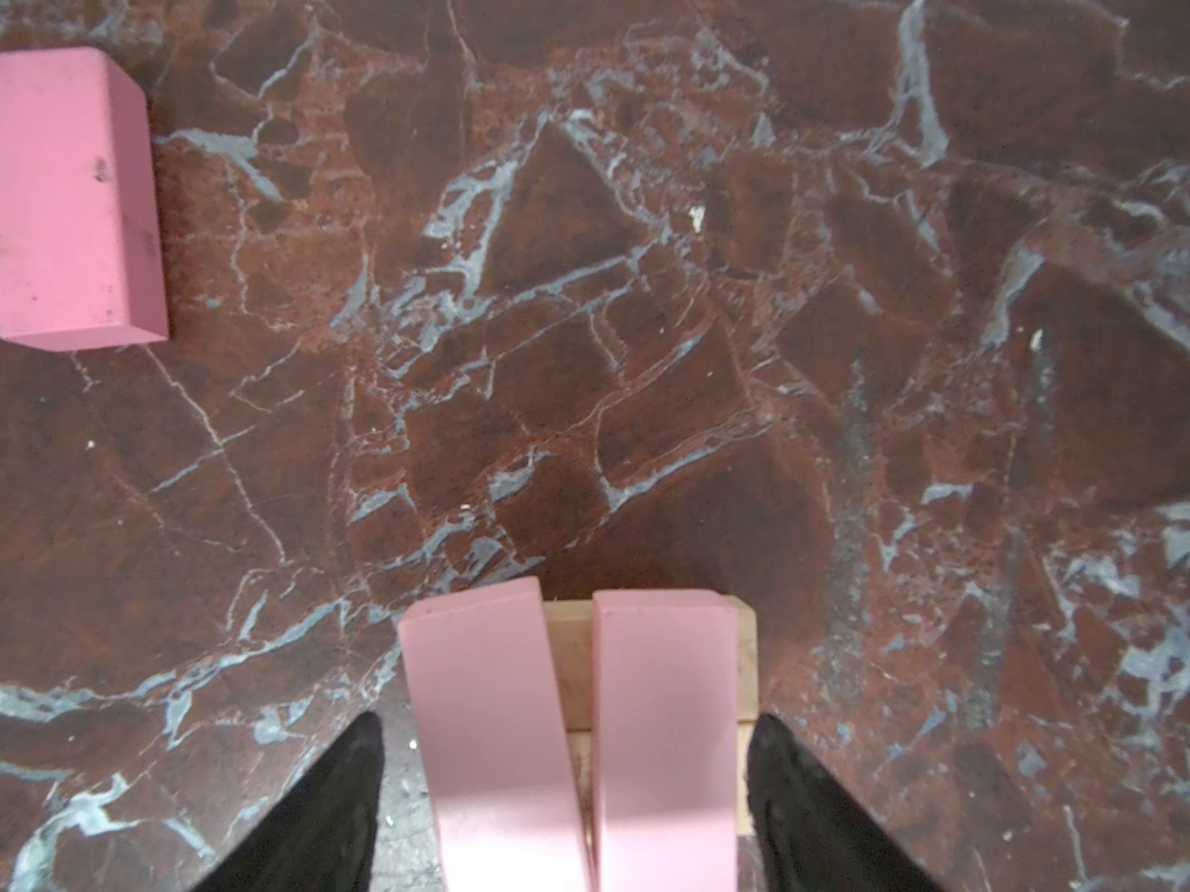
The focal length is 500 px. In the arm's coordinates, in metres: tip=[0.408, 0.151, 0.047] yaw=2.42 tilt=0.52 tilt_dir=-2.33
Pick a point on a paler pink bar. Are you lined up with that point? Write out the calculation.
Paler pink bar: at (665, 636)
Going straight down, the gripper lands at: (554, 722)
Offset right in the image ≈ 0.024 m
Offset up in the image ≈ 0.014 m
Image right, in the arm's axes = (cos(yaw), sin(yaw)) = (cos(2.42), sin(2.42)) = (-0.751, 0.661)
Image up, in the arm's axes = (-sin(yaw), cos(yaw)) = (-0.661, -0.751)
Move = offset right × image right + offset up × image up = 0.024 × (-0.751, 0.661) + 0.014 × (-0.661, -0.751) = (-0.027, 0.005) m
Target = tip + move = (0.408, 0.151) + (-0.027, 0.005) = (0.381, 0.156) m
Length of the move = √((-0.027)² + 0.005²) = 0.027 m
Lined up (within 0.02 m)? 0.027 ≥ 0.02, so no
